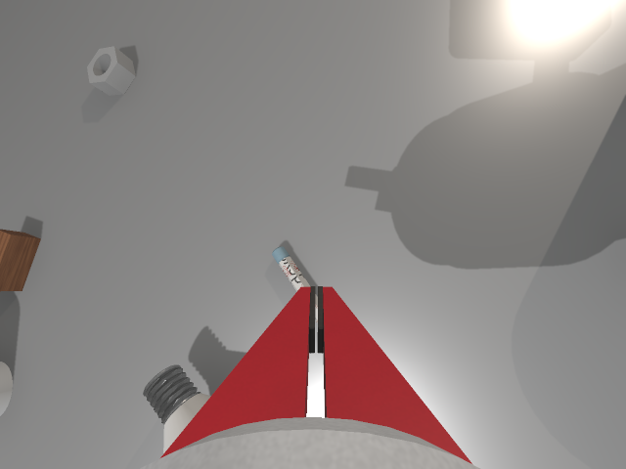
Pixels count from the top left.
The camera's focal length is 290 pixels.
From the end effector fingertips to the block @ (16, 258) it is 35 cm.
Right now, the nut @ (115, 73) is 32 cm from the gripper tips.
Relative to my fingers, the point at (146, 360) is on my left.
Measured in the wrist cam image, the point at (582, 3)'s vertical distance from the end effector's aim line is 13 cm up.
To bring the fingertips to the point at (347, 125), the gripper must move 2 cm to the right, 6 cm up and 13 cm forward.
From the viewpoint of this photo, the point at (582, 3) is 18 cm away.
